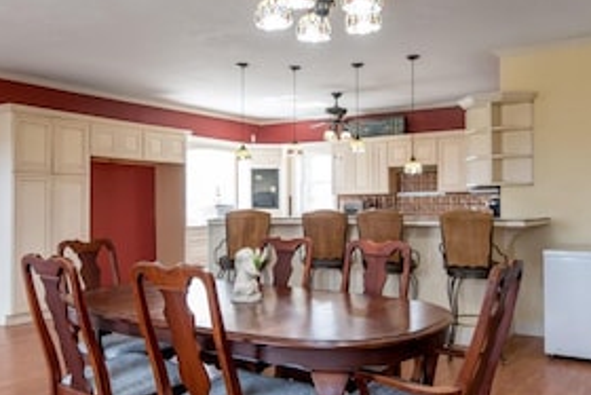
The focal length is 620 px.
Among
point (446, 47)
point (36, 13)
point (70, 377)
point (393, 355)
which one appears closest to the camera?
point (393, 355)

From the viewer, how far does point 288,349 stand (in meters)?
1.98

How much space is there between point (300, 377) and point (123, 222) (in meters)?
5.16

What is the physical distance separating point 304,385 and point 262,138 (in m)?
7.32

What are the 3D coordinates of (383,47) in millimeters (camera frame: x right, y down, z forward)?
(760, -1282, 5439)

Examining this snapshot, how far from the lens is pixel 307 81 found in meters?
6.81

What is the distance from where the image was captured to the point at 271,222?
5.05m

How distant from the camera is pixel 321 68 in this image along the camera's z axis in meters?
6.24

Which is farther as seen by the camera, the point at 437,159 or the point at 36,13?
the point at 437,159

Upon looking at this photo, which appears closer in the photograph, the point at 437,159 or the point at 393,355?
the point at 393,355

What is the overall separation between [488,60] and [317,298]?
12.6 feet

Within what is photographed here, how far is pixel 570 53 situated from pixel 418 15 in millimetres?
1442

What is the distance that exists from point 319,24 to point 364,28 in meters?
0.21

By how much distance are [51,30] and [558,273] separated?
4.17 meters

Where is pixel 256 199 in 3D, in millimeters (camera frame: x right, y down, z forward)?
(-574, 51, 9160)

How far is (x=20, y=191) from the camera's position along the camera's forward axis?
5854 mm

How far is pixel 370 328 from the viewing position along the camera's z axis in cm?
210

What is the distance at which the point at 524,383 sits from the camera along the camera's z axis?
148 inches

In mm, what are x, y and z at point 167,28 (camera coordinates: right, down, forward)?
(-963, -1263, 4767)

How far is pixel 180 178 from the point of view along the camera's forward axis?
7792 mm

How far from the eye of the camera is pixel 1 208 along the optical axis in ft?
19.3

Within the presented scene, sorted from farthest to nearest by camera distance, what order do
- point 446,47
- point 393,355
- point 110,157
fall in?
1. point 110,157
2. point 446,47
3. point 393,355

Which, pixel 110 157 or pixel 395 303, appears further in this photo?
pixel 110 157
